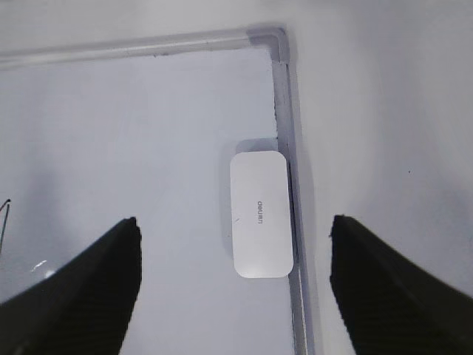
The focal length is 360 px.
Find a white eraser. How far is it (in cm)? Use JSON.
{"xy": [261, 234], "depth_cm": 38.5}
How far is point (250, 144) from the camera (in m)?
0.436
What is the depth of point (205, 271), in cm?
41.1
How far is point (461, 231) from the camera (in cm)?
39.9
